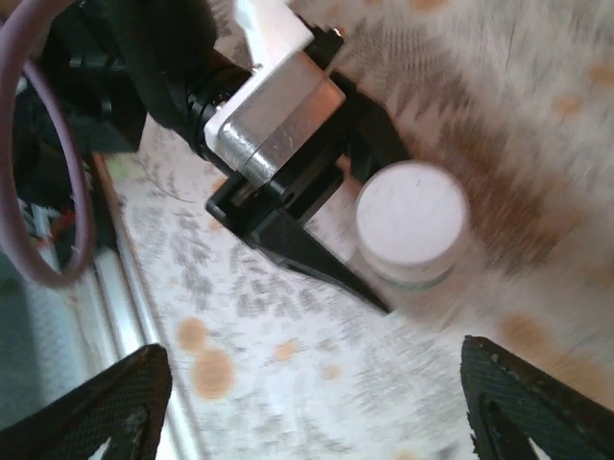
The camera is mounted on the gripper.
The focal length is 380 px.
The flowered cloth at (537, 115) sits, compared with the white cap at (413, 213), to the right in the photo.
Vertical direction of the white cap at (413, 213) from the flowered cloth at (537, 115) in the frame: down
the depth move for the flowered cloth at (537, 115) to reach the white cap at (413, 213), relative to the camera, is closer
